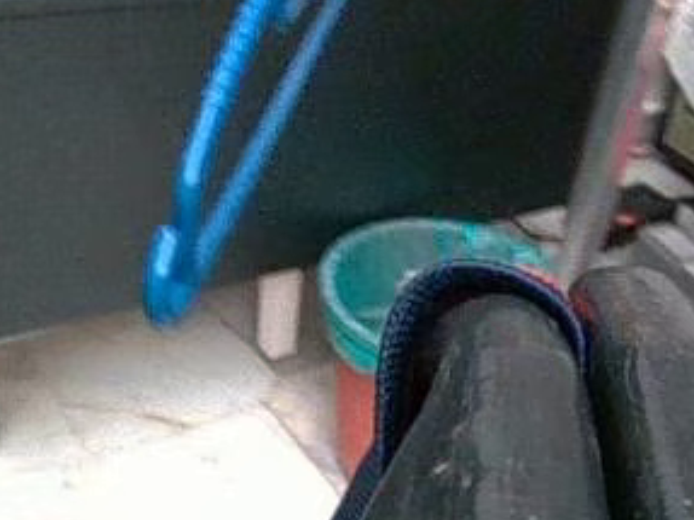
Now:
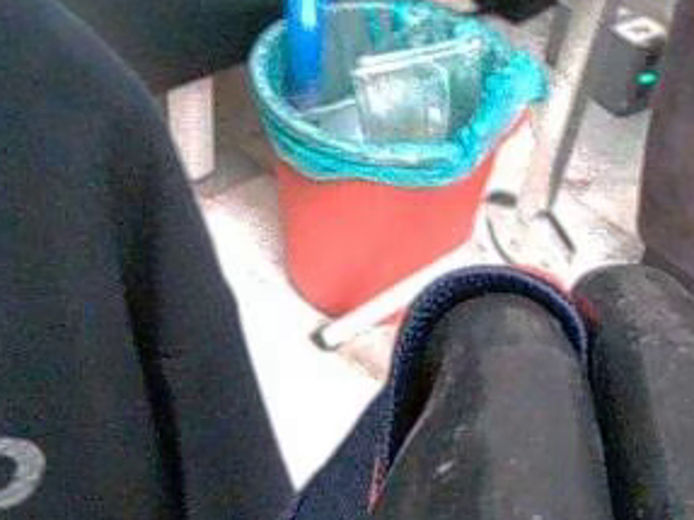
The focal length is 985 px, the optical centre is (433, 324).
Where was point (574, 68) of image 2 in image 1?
hidden
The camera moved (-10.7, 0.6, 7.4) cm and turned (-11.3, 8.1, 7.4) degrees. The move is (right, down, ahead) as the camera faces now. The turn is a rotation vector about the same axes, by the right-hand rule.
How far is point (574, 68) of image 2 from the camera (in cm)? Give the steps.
In image 1: hidden, so can't triangulate
Depth by eye ~ 62.9 cm
